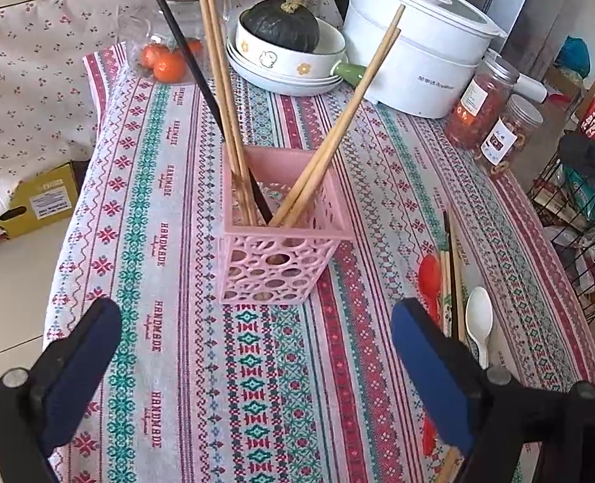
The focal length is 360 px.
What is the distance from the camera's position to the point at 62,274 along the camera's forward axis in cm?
23.9

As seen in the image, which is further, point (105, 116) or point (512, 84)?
point (512, 84)

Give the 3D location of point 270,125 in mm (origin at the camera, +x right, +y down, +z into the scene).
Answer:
(-29, -133, 399)

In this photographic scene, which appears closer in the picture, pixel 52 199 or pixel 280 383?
pixel 280 383

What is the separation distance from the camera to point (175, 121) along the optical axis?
0.363m

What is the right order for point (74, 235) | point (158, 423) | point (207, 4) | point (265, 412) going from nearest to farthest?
point (207, 4)
point (158, 423)
point (265, 412)
point (74, 235)

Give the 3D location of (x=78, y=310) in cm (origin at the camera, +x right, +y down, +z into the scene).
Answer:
(-15.9, 5.5, 22.8)

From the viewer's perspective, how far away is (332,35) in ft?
1.460

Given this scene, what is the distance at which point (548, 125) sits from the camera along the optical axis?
1.718 metres

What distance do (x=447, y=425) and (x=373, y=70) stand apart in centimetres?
20.5

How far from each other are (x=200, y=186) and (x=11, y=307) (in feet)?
1.474

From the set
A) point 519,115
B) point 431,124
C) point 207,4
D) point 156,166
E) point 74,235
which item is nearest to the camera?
point 207,4

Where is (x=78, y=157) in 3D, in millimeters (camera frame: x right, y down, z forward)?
(-380, -142, 532)

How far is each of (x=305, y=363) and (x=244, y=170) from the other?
14.6 centimetres

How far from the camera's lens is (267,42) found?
37.3 centimetres

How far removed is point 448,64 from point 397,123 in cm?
11.4

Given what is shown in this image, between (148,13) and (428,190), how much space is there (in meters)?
0.401

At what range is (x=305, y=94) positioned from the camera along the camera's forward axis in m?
0.437

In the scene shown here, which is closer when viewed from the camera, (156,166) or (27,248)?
(156,166)

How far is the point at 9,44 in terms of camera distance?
0.329 m

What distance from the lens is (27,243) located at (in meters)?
0.532

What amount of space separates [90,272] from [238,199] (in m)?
0.135

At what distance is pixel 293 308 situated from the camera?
282 millimetres
